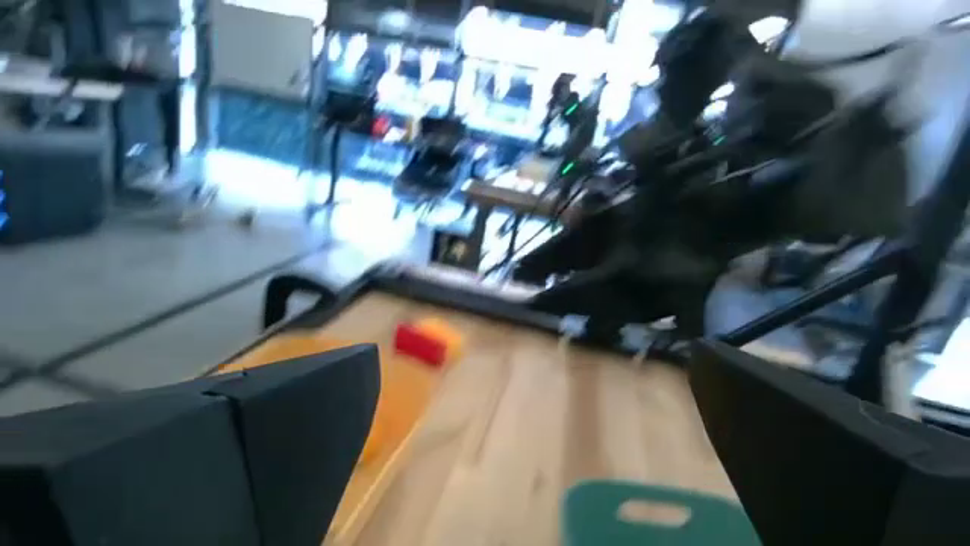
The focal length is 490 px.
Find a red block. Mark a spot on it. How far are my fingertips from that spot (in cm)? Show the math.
Where the fingertips would meet: pixel (535, 363), depth ≈ 11.0 cm
Red block: pixel (416, 346), depth ≈ 58.9 cm
Forward = object depth - fingertip depth = 58.9 - 11.0 = 47.9 cm
Right of the fingertips ≈ -9.9 cm
Down from the fingertips ≈ 6.4 cm
Distance = sqrt(forward^2 + right^2 + down^2) = sqrt(47.9^2 + (-9.9)^2 + 6.4^2) = 49.3 cm
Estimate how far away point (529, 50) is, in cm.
416.2
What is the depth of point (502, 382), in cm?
58.0
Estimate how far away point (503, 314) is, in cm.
74.4
